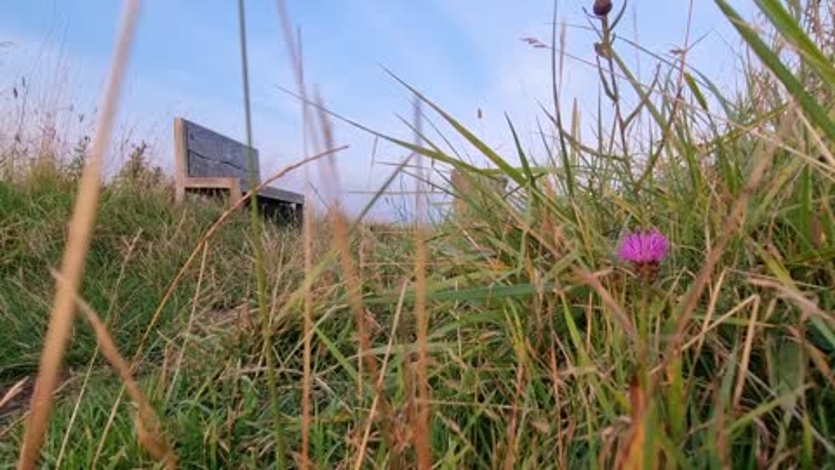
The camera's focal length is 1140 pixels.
> Jaw opening for the wildflower seen at [644, 251], in inches?
1.4 inches.
> distance camera the wildflower seen at [644, 251]
In inches, please.
31.4 inches.
